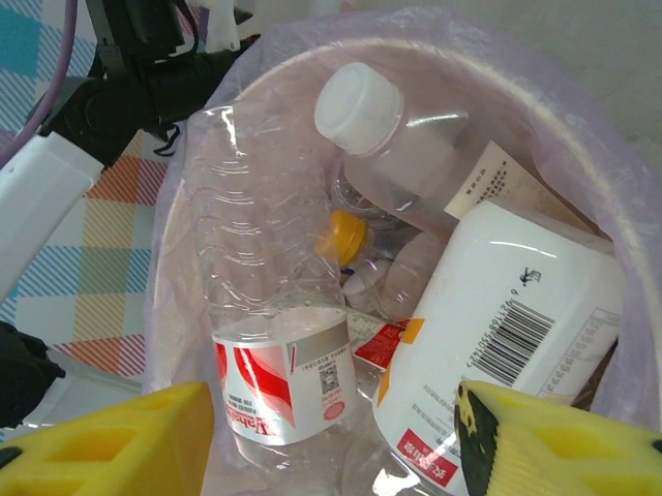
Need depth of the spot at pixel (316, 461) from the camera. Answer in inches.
8.1 inches

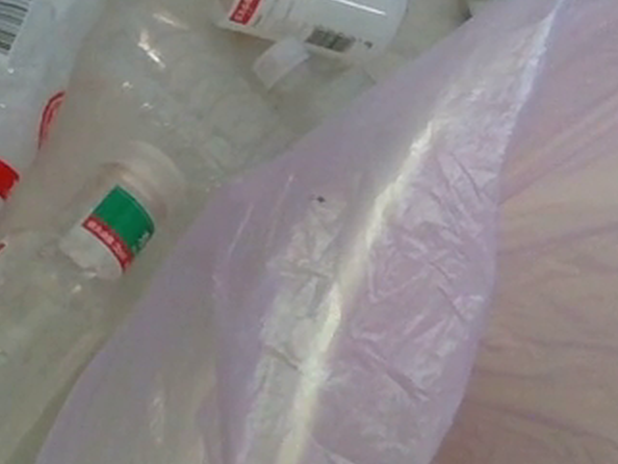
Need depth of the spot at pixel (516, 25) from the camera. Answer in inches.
4.2 inches

